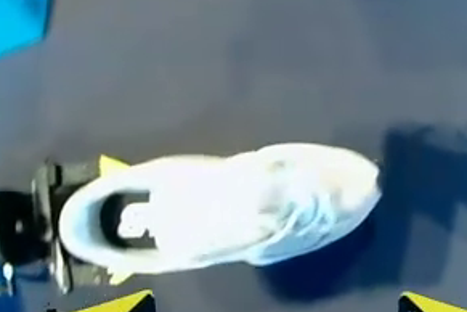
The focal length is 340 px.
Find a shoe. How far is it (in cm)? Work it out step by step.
Pixel: (272, 205)
Edges: (213, 158), (224, 262)
Apparent span = √((224 − 213)² + (262 − 158)²) = 105 px
Real span ≈ 8.2 cm
Depth = focal length × real span ÷ apparent span = 340 × 8.2 ÷ 105 = 26.6 cm
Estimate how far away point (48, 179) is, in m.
0.275
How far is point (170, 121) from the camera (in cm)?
34.8
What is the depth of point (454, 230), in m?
0.360
